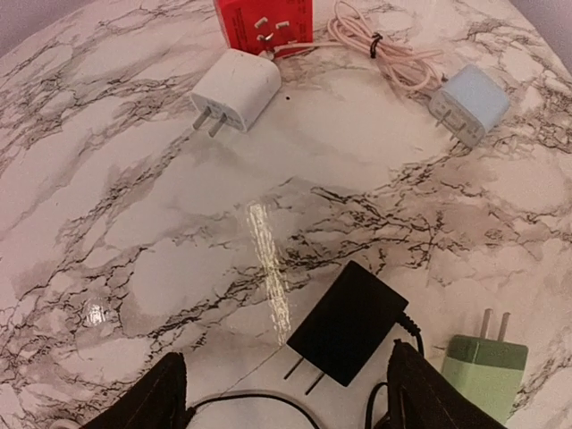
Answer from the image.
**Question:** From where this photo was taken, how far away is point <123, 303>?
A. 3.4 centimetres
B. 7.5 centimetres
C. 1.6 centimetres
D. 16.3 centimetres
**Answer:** D

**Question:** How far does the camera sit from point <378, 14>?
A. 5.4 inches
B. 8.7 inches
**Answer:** B

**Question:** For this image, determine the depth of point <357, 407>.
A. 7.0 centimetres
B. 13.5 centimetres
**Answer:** B

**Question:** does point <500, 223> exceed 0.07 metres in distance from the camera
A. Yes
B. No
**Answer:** A

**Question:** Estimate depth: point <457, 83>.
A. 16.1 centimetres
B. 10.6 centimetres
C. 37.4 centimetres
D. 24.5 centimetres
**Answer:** A

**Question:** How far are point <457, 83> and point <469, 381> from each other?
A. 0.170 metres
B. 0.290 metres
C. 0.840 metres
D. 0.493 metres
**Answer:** A

